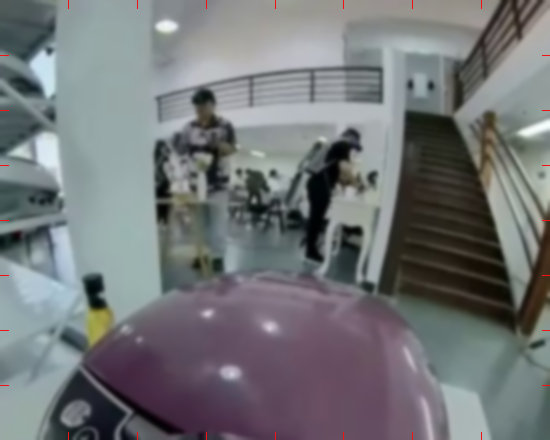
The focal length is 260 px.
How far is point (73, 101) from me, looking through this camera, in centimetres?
About 67.4 centimeters.
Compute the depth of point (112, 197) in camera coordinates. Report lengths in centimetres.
Estimated at 75.3 centimeters.
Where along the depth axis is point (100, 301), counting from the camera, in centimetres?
That's 33.0 centimeters.
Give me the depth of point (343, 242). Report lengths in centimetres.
Maybe 387.5 centimeters.
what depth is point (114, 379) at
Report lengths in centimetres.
About 11.0 centimeters from the camera.
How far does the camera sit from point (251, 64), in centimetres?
664.5 centimeters, roughly.
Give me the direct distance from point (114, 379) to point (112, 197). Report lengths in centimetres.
roughly 78.7 centimeters
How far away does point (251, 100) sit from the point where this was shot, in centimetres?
674.9 centimeters or so.
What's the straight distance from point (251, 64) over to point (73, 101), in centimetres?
Somewhere around 691.5 centimeters.
